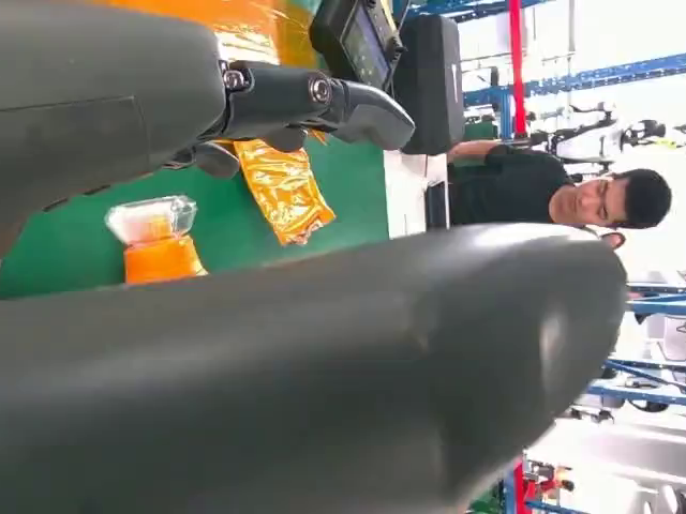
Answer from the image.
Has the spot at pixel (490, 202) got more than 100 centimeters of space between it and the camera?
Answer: yes
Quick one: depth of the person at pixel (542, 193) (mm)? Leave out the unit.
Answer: 1434
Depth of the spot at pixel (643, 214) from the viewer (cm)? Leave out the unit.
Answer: 128.0
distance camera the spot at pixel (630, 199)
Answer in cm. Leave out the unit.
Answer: 128.0
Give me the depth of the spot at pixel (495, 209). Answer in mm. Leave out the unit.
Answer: 1470
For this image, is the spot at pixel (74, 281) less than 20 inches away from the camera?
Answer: yes
